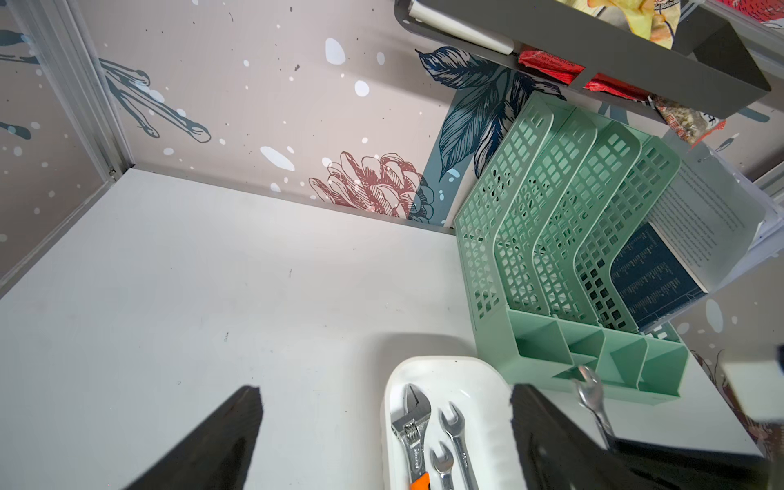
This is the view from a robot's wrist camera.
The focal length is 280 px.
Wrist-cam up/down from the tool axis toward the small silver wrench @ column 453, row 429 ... down
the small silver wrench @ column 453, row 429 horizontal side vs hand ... right
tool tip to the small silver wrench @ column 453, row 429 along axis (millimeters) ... 148
